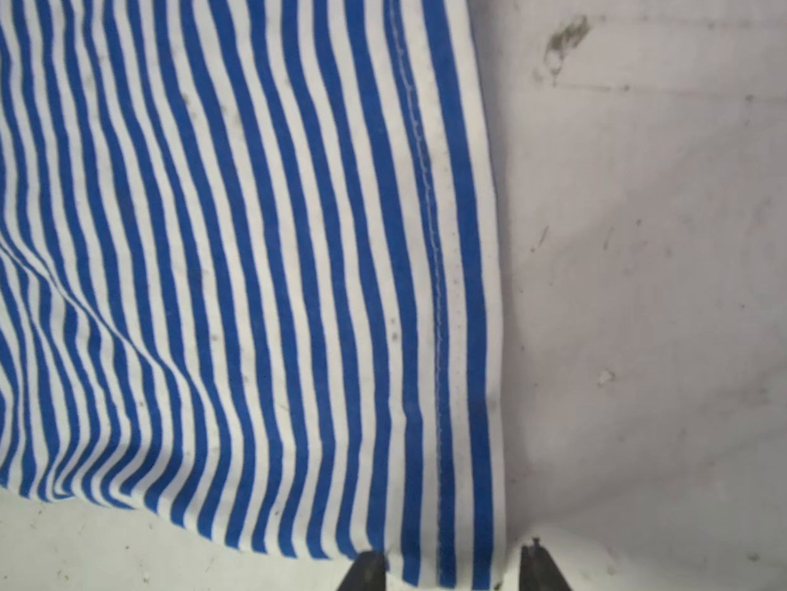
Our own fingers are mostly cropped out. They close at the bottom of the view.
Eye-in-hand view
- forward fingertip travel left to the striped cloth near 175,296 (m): 0.05
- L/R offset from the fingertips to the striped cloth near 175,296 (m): left 0.08
